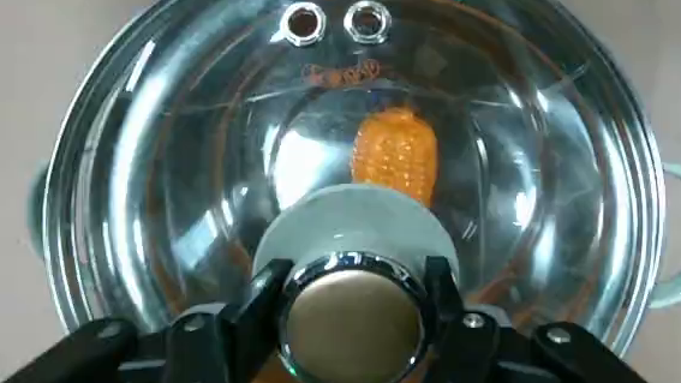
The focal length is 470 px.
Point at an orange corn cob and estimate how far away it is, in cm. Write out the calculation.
Position in the image: (396, 154)
Opposite edges: (357, 135), (437, 163)
Apparent span = sqrt((437 - 357)^2 + (163 - 135)^2) = 85 px
Physical span: about 4.5 cm
Depth = focal length * physical span / apparent span = 470 * 4.5 / 85 = 24.9 cm
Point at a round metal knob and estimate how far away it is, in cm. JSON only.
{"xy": [353, 335], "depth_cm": 13.3}
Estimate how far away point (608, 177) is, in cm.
20.2
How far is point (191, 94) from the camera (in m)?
0.203
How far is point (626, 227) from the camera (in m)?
0.201
